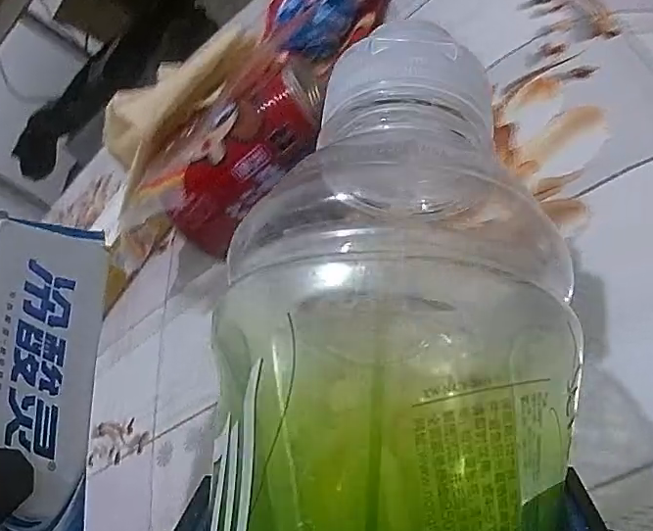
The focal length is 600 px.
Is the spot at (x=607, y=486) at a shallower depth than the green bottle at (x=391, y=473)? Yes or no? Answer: no
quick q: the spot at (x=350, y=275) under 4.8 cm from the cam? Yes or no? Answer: no
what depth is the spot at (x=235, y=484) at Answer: 9.2 cm
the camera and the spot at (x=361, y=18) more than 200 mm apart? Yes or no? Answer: yes
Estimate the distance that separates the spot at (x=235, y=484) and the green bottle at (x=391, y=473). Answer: 2.6 cm
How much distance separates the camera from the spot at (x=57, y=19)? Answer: 159.1 cm
